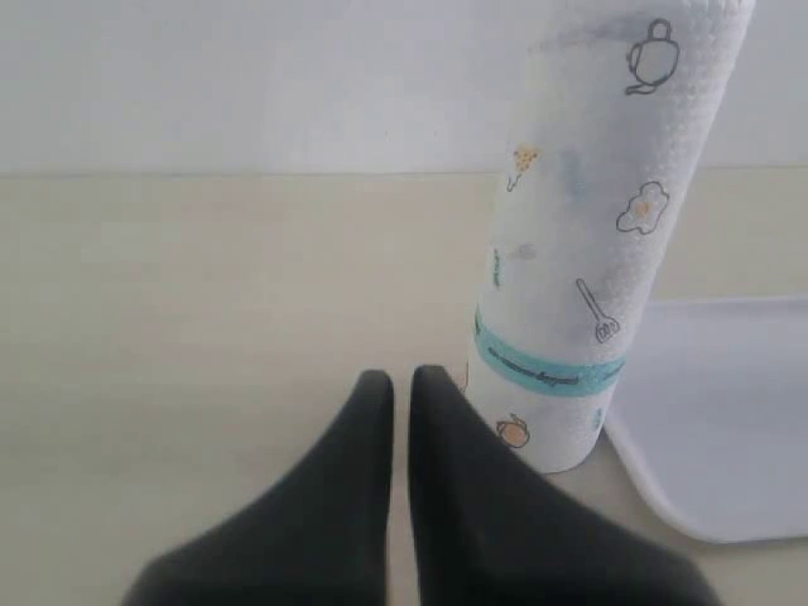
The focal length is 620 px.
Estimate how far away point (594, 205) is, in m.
0.254
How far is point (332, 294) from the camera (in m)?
0.486
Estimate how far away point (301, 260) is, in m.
0.529
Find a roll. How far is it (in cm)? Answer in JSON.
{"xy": [594, 240], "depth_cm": 26.1}
